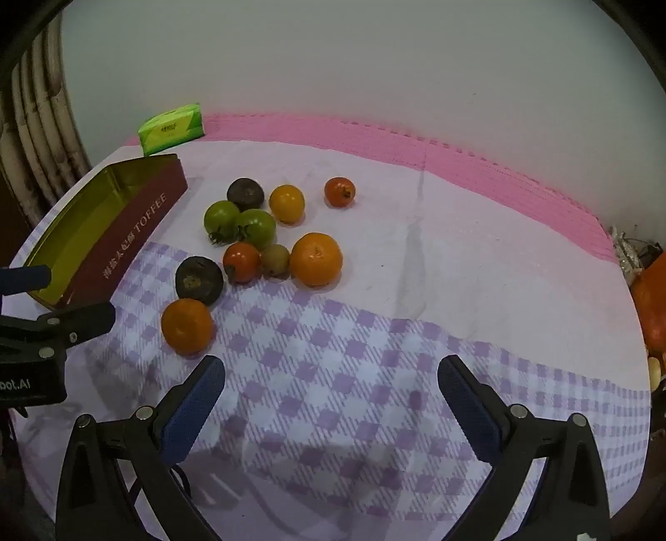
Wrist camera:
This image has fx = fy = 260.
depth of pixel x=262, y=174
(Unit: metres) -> That's 0.310 m.
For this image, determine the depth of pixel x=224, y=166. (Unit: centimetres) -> I'd estimate 32.6 cm.
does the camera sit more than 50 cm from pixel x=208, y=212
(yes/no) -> no
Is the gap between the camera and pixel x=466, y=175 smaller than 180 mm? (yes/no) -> no
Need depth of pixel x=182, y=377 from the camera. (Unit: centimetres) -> About 15.8 cm.
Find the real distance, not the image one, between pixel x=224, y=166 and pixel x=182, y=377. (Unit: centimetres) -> It's about 29.5 cm.
